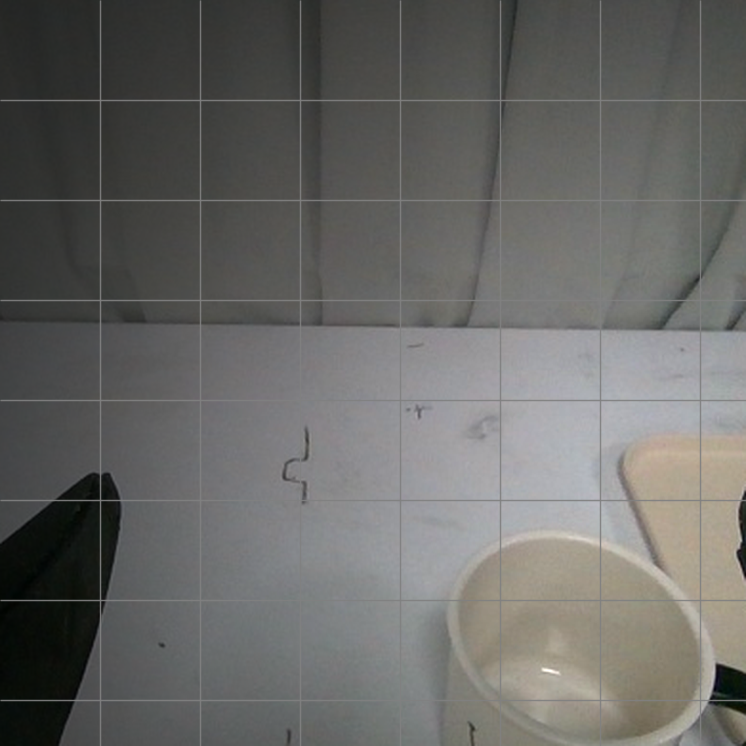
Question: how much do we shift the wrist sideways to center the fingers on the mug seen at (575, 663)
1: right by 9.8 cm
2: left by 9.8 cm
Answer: 1

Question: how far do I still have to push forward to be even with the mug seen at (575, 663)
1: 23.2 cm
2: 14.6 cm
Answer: 2

